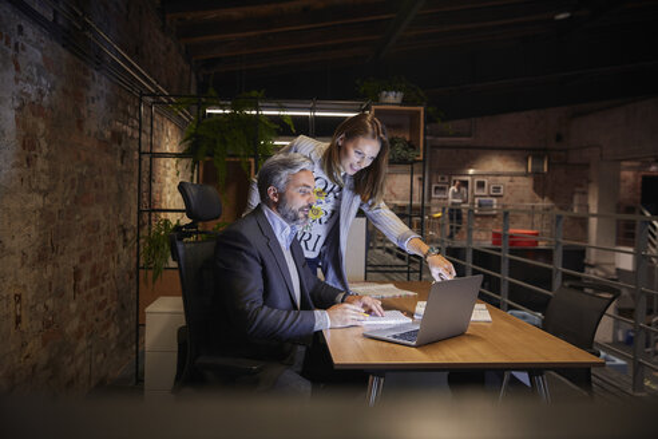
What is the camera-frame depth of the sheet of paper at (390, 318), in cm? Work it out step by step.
Edge pixels: (363, 322), (411, 318)
Real span across the view ≈ 17.0 cm
Apparent span = √((411 - 363)² + (322 - 318)²) = 48 px
Focal length ≈ 540 px
Distance = focal length × real span / apparent span = 540 × 17.0 / 48 = 191.2 cm
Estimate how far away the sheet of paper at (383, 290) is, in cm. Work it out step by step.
Edge pixels: (350, 288), (415, 292)
Real span across the view ≈ 29.9 cm
Apparent span = √((415 - 350)² + (292 - 288)²) = 65 px
Distance = focal length × real span / apparent span = 540 × 29.9 / 65 = 248.4 cm
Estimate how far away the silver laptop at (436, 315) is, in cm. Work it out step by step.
Edge pixels: (364, 332), (476, 301)
Real span across the view ≈ 35.8 cm
Apparent span = √((476 - 364)² + (332 - 301)²) = 116 px
Distance = focal length × real span / apparent span = 540 × 35.8 / 116 = 166.7 cm
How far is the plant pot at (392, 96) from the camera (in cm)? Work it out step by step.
Edge pixels: (378, 97), (403, 97)
Real span across the view ≈ 20.2 cm
Apparent span = 403 - 378 = 25 px
Distance = focal length × real span / apparent span = 540 × 20.2 / 25 = 436.3 cm
